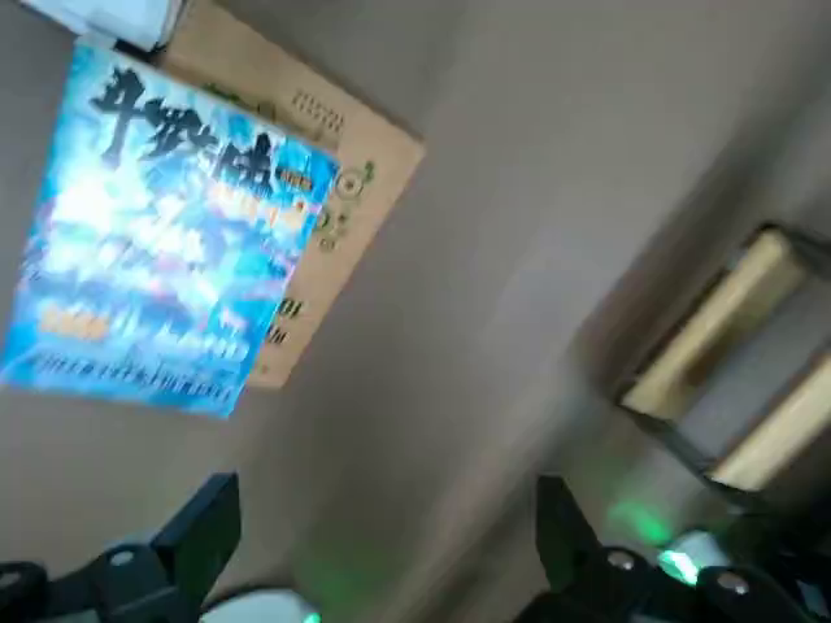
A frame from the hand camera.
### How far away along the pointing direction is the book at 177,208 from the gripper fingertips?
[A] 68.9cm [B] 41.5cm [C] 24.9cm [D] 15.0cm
D

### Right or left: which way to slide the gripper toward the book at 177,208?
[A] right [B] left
B

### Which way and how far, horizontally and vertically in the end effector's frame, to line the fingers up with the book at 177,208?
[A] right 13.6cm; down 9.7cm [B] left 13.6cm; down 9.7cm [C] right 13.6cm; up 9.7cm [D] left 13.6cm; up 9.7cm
D

